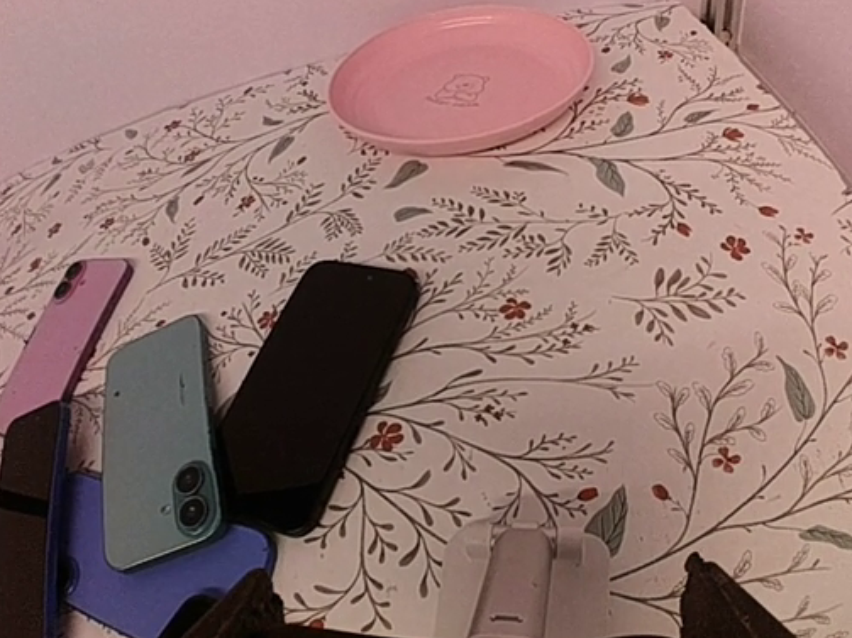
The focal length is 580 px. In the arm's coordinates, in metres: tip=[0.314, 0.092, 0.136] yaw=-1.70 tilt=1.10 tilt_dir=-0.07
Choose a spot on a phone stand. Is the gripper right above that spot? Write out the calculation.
Phone stand: at (522, 586)
Where the gripper would land: (516, 632)
Offset right in the picture: about 0.001 m
Offset up in the picture: about 0.017 m
Picture right, in the arm's axes = (cos(yaw), sin(yaw)) = (cos(-1.70), sin(-1.70)) = (-0.129, -0.992)
Picture up, in the arm's axes = (-sin(yaw), cos(yaw)) = (0.992, -0.129)
Move = offset right * picture right + offset up * picture up = 0.001 * (-0.129, -0.992) + 0.017 * (0.992, -0.129) = (0.017, -0.003) m
Target = tip + move = (0.314, 0.092) + (0.017, -0.003) = (0.331, 0.089) m
Distance to move = sqrt(0.017^2 + (-0.003)^2) = 0.017 m
Lined up (within 0.02 m)? 0.017 < 0.02, so yes
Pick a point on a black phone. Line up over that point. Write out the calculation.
Black phone: at (290, 429)
Where the gripper would land: (516, 632)
Offset right in the picture: about -0.108 m
Offset up in the picture: about 0.099 m
Picture right, in the arm's axes = (cos(yaw), sin(yaw)) = (cos(-1.70), sin(-1.70)) = (-0.129, -0.992)
Picture up, in the arm's axes = (-sin(yaw), cos(yaw)) = (0.992, -0.129)
Move = offset right * picture right + offset up * picture up = -0.108 * (-0.129, -0.992) + 0.099 * (0.992, -0.129) = (0.112, 0.094) m
Target = tip + move = (0.314, 0.092) + (0.112, 0.094) = (0.426, 0.186) m
Distance to move = sqrt(0.112^2 + 0.094^2) = 0.146 m
Lined up to begin with (within 0.02 m)? 0.146 >= 0.02, so no
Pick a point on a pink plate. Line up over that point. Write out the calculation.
Pink plate: at (466, 78)
Where the gripper would land: (516, 632)
Offset right in the picture: about -0.021 m
Offset up in the picture: about 0.381 m
Picture right, in the arm's axes = (cos(yaw), sin(yaw)) = (cos(-1.70), sin(-1.70)) = (-0.129, -0.992)
Picture up, in the arm's axes = (-sin(yaw), cos(yaw)) = (0.992, -0.129)
Move = offset right * picture right + offset up * picture up = -0.021 * (-0.129, -0.992) + 0.381 * (0.992, -0.129) = (0.381, -0.028) m
Target = tip + move = (0.314, 0.092) + (0.381, -0.028) = (0.695, 0.064) m
Distance to move = sqrt(0.381^2 + (-0.028)^2) = 0.382 m
Lined up to begin with (within 0.02 m)? 0.382 >= 0.02, so no
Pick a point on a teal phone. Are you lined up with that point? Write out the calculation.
Teal phone: at (161, 489)
Where the gripper would land: (516, 632)
Offset right in the picture: about -0.168 m
Offset up in the picture: about 0.063 m
Picture right, in the arm's axes = (cos(yaw), sin(yaw)) = (cos(-1.70), sin(-1.70)) = (-0.129, -0.992)
Picture up, in the arm's axes = (-sin(yaw), cos(yaw)) = (0.992, -0.129)
Move = offset right * picture right + offset up * picture up = -0.168 * (-0.129, -0.992) + 0.063 * (0.992, -0.129) = (0.084, 0.159) m
Target = tip + move = (0.314, 0.092) + (0.084, 0.159) = (0.398, 0.251) m
Distance to move = sqrt(0.084^2 + 0.159^2) = 0.180 m
Lined up (within 0.02 m)? 0.180 >= 0.02, so no
